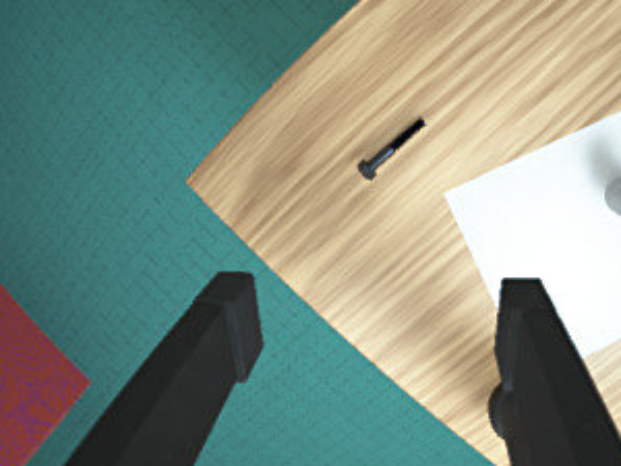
Question: Depth check: which is nearer the camera, the spot at pixel (297, 425) or the spot at pixel (564, 46)?
Answer: The spot at pixel (564, 46) is nearer the lens.

Question: Of the spot at pixel (141, 303) and the bolt at pixel (388, 150), which has the smaller depth?
Answer: Should be the bolt at pixel (388, 150).

Question: Which of these two is further from the camera: the spot at pixel (1, 152), the spot at pixel (483, 3)?
Answer: The spot at pixel (1, 152) is the farther one.

Question: Could you estimate how far the spot at pixel (278, 456) is from the camera in millimetres?
Answer: I'd estimate 1398mm.

Question: Is the camera more than 1000mm away from the spot at pixel (311, 106)? Reply YES or NO.
Answer: NO

